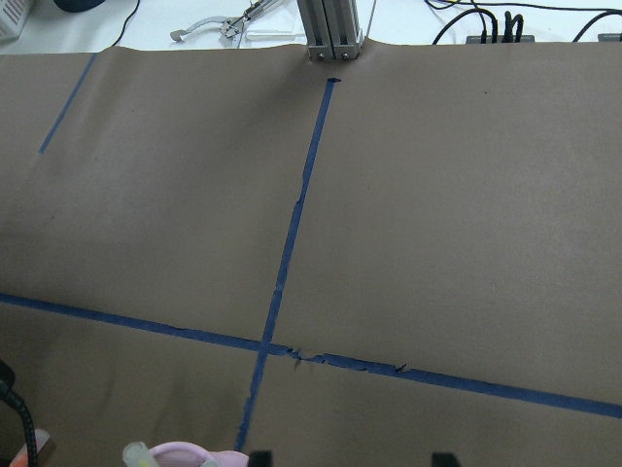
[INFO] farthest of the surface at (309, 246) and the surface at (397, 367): surface at (309, 246)
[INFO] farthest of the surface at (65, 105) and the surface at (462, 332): surface at (65, 105)
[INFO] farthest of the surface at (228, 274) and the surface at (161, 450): surface at (228, 274)
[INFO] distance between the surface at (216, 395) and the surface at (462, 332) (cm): 23.4
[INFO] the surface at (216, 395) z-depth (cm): 42.3
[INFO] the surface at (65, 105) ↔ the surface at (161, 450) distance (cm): 55.7
